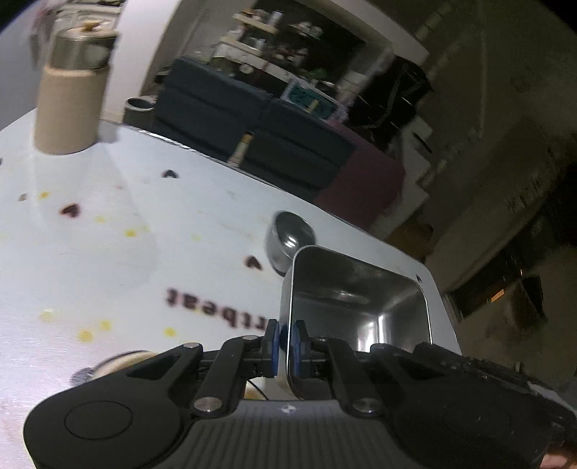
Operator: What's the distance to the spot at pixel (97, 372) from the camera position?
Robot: As far as I can tell, the spot at pixel (97, 372) is 19.1 centimeters from the camera.
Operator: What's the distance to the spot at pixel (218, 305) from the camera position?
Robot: As far as I can tell, the spot at pixel (218, 305) is 33.0 centimeters from the camera.
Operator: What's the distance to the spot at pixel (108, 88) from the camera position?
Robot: As far as I can tell, the spot at pixel (108, 88) is 143.9 centimeters from the camera.
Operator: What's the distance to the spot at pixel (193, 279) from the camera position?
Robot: As far as I can tell, the spot at pixel (193, 279) is 33.2 centimeters from the camera.
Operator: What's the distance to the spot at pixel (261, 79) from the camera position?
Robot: As far as I can tell, the spot at pixel (261, 79) is 162.1 centimeters from the camera.
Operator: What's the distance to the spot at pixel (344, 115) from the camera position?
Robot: As far as I can tell, the spot at pixel (344, 115) is 173.1 centimeters from the camera.
